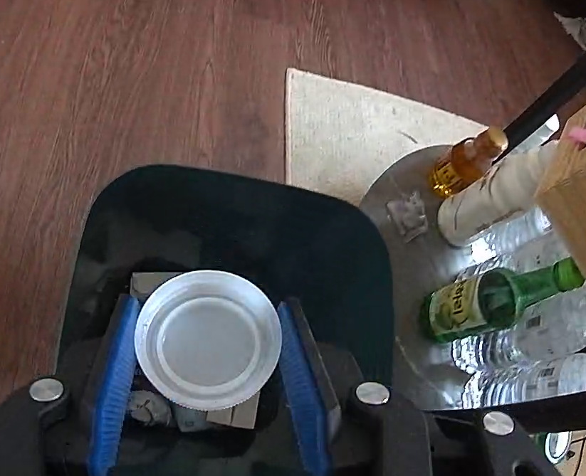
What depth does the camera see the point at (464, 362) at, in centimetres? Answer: 49.4 cm
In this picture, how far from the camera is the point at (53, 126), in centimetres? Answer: 54.7 cm
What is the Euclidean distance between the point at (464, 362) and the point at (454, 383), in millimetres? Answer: 29 mm
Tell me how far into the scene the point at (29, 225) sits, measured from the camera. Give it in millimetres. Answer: 496 mm
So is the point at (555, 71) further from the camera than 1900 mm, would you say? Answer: no
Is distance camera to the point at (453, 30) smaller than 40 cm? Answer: no
